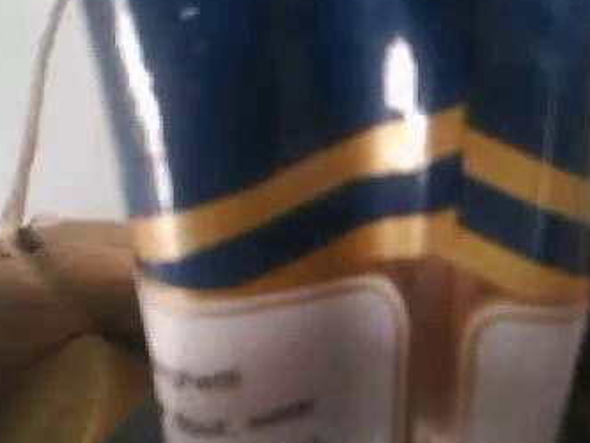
Q: Find the distance between the spot at pixel 108,188 and the spot at pixel 29,54. [inches] Use a full sentence.
A: A string stretched from the spot at pixel 108,188 to the spot at pixel 29,54 would measure 3.6 inches.
Q: Work out how far the spot at pixel 61,176 is from the camera's viewpoint. [inches] Use a full sentence.
A: From the viewpoint of this photo, the spot at pixel 61,176 is 19.8 inches away.
Q: I want to know how far the spot at pixel 2,93 is from the camera. [inches] Use a full sentence.
A: The camera is separated from the spot at pixel 2,93 by 18.6 inches.
Q: How far apart are the spot at pixel 75,126 and the spot at pixel 78,146 in real space, point to point, in inches? Use a full sentence.
A: The distance of the spot at pixel 75,126 from the spot at pixel 78,146 is about 0.5 inches.
Q: Could you estimate how far the spot at pixel 68,77 is from the camera, in inches? Use a full sentence.
A: The depth of the spot at pixel 68,77 is 19.4 inches.
